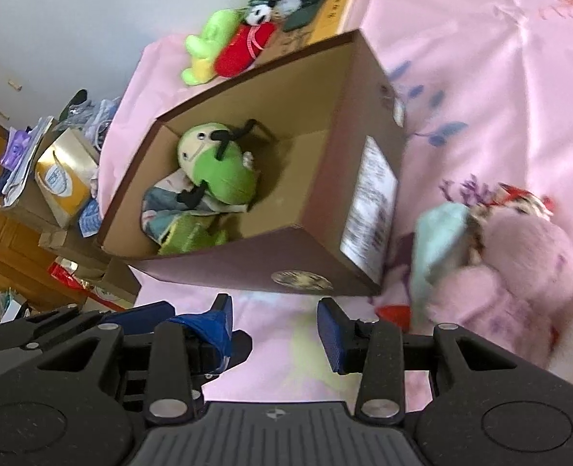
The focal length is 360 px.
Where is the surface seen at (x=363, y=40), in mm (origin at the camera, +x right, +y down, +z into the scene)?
(67, -164, 271)

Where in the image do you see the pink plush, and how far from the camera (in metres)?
[520,258], 0.163 metres

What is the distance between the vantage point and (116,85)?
1100 millimetres

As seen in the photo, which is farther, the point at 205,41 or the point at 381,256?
the point at 205,41

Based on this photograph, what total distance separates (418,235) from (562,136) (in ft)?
0.530

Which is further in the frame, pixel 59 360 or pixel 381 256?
pixel 381 256

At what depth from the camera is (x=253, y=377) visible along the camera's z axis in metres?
0.297

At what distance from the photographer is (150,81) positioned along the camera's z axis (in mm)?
796

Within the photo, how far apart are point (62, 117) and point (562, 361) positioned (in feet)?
4.146

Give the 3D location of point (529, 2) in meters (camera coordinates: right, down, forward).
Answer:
(0.297, -0.271, 0.291)

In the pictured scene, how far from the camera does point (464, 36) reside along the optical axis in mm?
334

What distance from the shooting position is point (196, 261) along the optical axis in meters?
0.270

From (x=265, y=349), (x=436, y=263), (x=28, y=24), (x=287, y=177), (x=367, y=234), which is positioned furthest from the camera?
(x=28, y=24)

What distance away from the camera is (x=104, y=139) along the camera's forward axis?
0.794 meters

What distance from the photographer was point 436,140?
0.303 metres

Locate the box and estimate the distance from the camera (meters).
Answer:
[312, 275], 0.248 meters

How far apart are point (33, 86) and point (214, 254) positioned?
63.37 inches

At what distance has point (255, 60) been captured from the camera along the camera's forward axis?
61.2 cm

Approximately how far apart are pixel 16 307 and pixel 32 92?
122.0cm
